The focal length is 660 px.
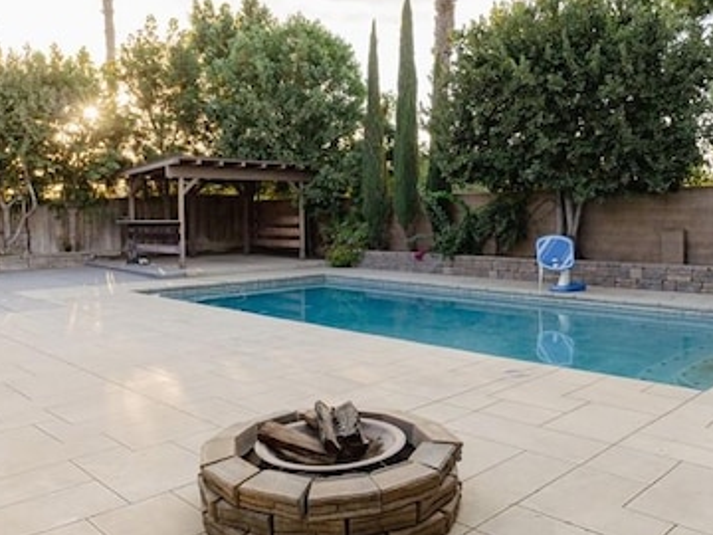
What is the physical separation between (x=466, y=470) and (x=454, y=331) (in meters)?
5.10

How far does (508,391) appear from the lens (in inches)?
180

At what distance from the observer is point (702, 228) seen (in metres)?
9.96

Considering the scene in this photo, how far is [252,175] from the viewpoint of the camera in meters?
13.7

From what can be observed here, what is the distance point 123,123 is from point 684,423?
563 inches

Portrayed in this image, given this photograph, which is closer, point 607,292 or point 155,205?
point 607,292

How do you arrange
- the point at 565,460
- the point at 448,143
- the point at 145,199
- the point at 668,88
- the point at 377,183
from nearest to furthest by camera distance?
1. the point at 565,460
2. the point at 668,88
3. the point at 448,143
4. the point at 377,183
5. the point at 145,199

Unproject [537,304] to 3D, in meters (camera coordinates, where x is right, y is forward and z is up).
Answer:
(2.62, 9.44, -0.51)

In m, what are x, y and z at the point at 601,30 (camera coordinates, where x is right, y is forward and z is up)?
(3.76, 9.66, 3.63)

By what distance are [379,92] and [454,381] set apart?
10187 millimetres

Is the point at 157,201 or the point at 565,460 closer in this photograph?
the point at 565,460

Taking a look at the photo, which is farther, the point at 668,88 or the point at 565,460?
the point at 668,88

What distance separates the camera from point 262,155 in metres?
15.3

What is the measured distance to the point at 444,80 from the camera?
11.4 metres

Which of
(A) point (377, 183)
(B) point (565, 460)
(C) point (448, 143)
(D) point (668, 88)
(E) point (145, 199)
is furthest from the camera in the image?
(E) point (145, 199)

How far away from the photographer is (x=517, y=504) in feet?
9.31

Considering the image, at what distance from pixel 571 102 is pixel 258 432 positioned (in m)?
8.42

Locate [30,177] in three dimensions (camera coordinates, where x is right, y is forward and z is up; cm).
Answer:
(-655, 1373, 186)

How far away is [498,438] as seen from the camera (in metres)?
3.64

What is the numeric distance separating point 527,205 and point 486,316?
3.46 metres

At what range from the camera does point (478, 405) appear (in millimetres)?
4276

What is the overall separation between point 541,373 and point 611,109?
6129 millimetres

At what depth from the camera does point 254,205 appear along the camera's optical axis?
17.5 metres
